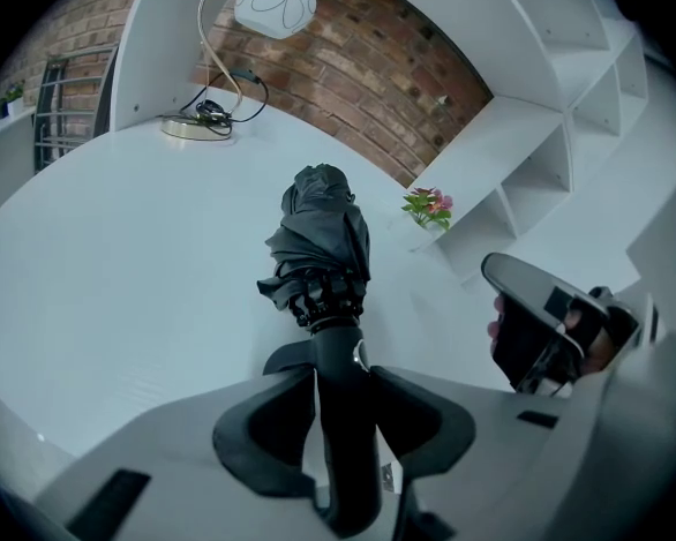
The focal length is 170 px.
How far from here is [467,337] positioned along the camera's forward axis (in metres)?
0.36

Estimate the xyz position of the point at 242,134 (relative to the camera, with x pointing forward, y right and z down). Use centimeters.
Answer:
(30.3, -20.8, -30.1)

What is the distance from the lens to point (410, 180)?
58.5 cm

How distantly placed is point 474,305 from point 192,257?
76.3 centimetres

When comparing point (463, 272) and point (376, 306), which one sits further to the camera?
point (463, 272)

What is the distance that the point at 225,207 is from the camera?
175 millimetres

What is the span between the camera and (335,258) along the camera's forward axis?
0.11 metres

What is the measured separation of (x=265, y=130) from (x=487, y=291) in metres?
0.92

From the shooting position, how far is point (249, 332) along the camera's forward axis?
118 millimetres

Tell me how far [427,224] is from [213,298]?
1.356ft

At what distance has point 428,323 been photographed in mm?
287

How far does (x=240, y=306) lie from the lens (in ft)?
0.41

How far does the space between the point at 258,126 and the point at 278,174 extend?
0.23 meters

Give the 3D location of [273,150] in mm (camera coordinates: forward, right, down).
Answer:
(324, -137, -258)

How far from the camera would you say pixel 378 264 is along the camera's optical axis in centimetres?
29.5

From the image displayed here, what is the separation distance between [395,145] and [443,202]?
31.8 cm

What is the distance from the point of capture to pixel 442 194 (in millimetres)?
393

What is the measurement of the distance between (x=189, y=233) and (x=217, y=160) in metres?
0.17

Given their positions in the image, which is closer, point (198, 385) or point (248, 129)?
point (198, 385)

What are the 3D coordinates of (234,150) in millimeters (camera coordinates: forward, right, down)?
(255, -185, -218)

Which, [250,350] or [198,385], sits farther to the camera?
[250,350]

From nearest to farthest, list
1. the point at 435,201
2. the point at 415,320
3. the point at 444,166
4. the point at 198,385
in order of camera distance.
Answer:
the point at 198,385, the point at 415,320, the point at 435,201, the point at 444,166

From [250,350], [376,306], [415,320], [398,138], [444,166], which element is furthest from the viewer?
[398,138]
